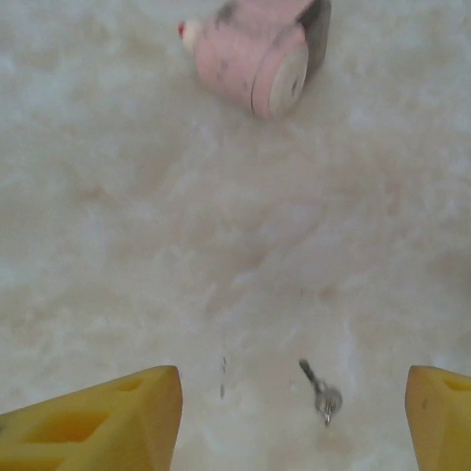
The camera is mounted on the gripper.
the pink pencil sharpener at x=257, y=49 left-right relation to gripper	Left.
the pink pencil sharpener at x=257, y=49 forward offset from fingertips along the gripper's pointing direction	7.7 inches.
